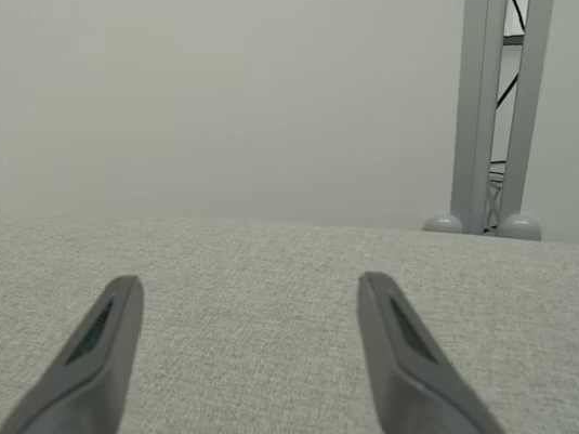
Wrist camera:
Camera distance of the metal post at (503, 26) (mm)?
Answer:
483 mm
